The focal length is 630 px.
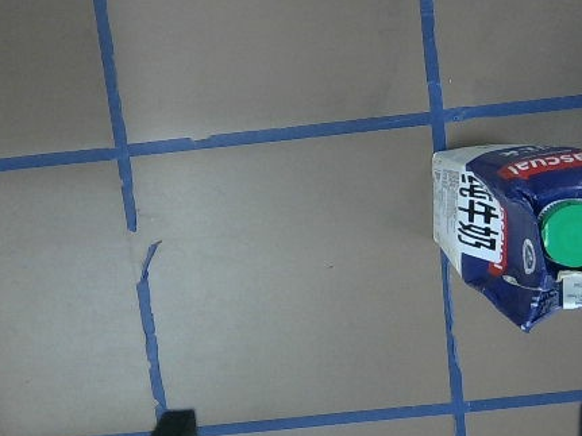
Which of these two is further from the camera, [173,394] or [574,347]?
[173,394]

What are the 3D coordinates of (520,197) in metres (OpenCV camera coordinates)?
(0.112, -0.010, 0.299)

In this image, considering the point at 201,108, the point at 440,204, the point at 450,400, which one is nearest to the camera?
the point at 440,204

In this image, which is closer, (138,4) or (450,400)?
(138,4)

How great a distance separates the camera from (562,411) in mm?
509

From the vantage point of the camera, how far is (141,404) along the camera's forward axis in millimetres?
536

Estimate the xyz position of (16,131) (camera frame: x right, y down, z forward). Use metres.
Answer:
(-0.210, -0.067, 0.498)

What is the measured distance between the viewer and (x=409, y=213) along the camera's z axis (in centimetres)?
48.6

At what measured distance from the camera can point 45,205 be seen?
508mm

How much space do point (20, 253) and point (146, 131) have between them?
0.143 meters

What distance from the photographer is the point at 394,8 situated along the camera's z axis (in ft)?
1.497

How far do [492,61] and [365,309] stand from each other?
217mm

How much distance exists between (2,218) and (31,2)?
168 mm

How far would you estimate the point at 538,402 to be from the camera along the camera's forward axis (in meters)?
0.510

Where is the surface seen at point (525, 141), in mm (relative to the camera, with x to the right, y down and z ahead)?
(180, -59, 468)

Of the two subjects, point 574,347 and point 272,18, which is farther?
point 574,347

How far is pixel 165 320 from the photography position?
0.520m

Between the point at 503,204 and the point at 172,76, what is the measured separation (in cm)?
27.6

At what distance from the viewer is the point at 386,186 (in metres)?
0.484

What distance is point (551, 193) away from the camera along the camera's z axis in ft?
0.976

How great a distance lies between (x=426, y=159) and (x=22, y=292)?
33.9cm

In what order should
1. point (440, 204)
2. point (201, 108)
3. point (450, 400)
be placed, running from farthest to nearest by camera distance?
1. point (450, 400)
2. point (201, 108)
3. point (440, 204)

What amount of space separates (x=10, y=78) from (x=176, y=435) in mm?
429
